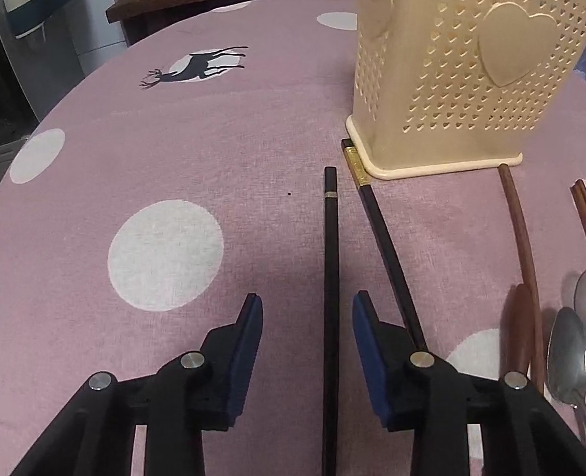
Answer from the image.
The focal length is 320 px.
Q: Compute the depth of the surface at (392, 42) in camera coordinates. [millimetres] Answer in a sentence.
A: Along the camera's viewing axis, the surface at (392, 42) is 114 mm out.
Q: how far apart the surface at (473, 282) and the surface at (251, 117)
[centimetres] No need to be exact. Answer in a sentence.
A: The estimated distance from the surface at (251, 117) to the surface at (473, 282) is 18 cm.
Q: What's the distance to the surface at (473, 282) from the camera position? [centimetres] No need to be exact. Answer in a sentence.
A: From the viewpoint of this photo, the surface at (473, 282) is 15 cm away.
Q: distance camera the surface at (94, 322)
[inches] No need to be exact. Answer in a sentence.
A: Seen from the camera, the surface at (94, 322) lies at a depth of 6 in.
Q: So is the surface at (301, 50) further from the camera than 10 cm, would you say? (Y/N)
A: Y
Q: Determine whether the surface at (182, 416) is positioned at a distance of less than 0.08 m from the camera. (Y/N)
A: Y
